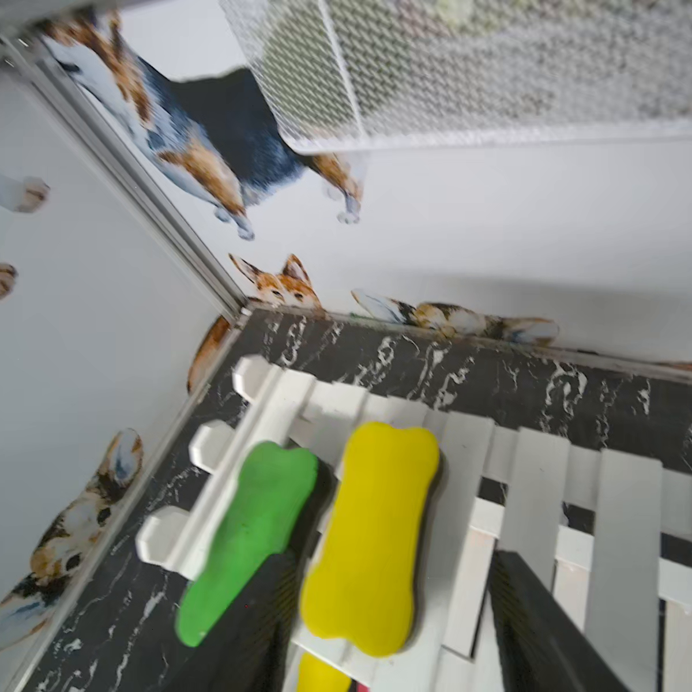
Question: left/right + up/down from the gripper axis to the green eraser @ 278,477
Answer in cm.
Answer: left: 5.3 centimetres, then down: 2.7 centimetres

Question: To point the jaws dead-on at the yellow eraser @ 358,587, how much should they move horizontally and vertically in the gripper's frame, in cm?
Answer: left: 1.7 centimetres, then down: 3.6 centimetres

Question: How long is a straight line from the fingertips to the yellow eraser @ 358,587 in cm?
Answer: ~4.6 centimetres

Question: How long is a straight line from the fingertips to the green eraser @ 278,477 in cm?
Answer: ~8.4 centimetres

